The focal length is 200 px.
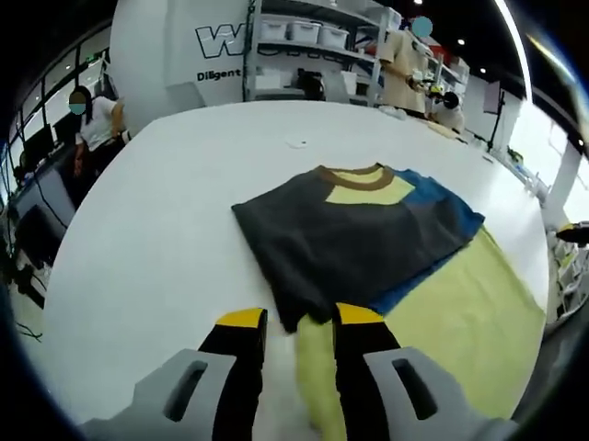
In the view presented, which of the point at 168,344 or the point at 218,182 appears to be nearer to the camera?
the point at 168,344

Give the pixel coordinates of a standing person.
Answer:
[405,55]

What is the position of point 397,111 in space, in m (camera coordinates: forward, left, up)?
(0.860, -0.541, 0.604)

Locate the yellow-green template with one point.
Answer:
[460,312]

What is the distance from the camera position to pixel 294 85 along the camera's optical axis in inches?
76.46

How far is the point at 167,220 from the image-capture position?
0.623 feet

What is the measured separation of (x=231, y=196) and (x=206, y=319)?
5.91 inches

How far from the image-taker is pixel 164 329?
0.350ft

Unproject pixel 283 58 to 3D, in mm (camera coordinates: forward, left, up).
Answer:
(1831, 194, 2053)

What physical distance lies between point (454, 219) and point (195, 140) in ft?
1.713

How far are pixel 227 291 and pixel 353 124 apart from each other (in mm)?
591

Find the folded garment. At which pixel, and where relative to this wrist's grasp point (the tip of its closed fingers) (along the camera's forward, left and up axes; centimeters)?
[350,239], offset (5.8, -5.1, 3.3)

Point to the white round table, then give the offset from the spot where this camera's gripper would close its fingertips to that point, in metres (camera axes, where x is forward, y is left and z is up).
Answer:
[156, 211], offset (0.074, 0.176, 0.062)

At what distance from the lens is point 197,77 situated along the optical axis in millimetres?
1580

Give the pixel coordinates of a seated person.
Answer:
[87, 119]

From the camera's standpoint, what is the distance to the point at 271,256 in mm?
158

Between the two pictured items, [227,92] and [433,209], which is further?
[227,92]

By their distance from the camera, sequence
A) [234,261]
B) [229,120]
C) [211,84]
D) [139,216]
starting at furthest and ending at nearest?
1. [211,84]
2. [229,120]
3. [139,216]
4. [234,261]

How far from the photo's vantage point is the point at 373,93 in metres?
2.002

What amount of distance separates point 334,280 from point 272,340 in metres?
0.066

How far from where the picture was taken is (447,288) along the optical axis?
14.9 cm

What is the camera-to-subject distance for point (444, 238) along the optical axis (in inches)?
7.62
